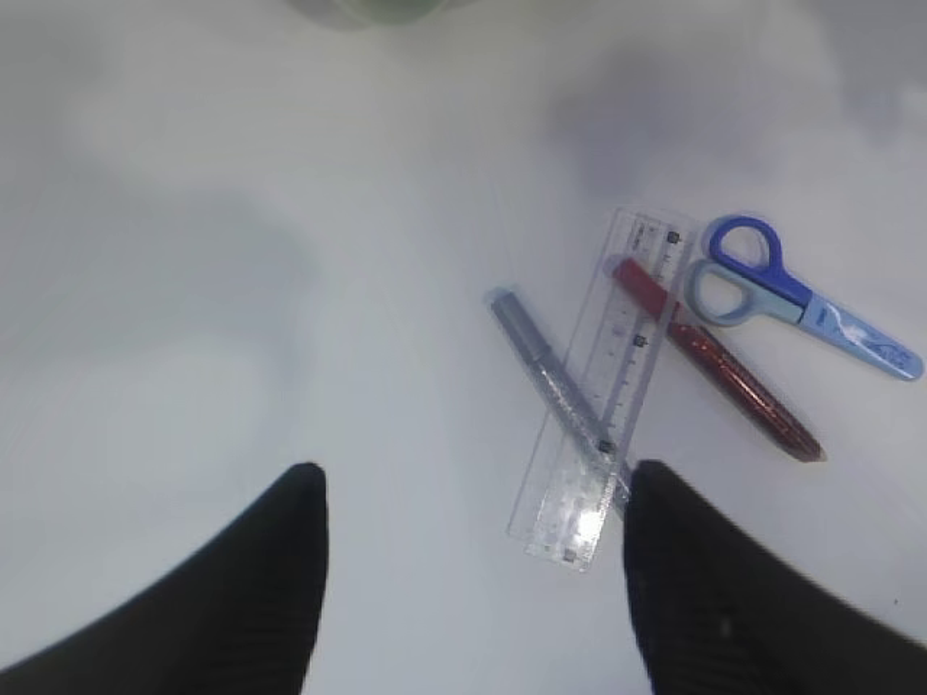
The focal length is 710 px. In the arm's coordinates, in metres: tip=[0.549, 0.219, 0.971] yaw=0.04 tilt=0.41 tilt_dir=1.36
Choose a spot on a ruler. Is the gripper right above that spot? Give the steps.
Ruler: pixel (600, 382)
Where the gripper would land: (420, 407)
Offset right in the image ≈ 0.083 m
Offset up in the image ≈ 0.012 m
Image right, in the arm's axes = (cos(yaw), sin(yaw)) = (cos(0.04), sin(0.04)) = (0.999, 0.040)
Image up, in the arm's axes = (-sin(yaw), cos(yaw)) = (-0.040, 0.999)
Move = offset right × image right + offset up × image up = 0.083 × (0.999, 0.040) + 0.012 × (-0.040, 0.999) = (0.082, 0.015) m
Goal = tip + move = (0.549, 0.219) + (0.082, 0.015) = (0.631, 0.234) m
Distance to move = √(0.082² + 0.015²) = 0.083 m
Lined up (within 0.02 m)? 0.083 ≥ 0.02, so no
